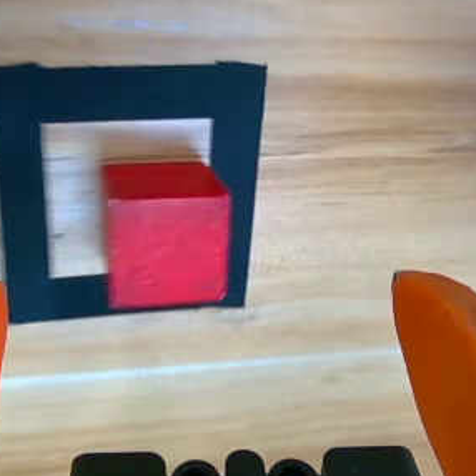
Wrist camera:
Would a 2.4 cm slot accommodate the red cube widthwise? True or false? false
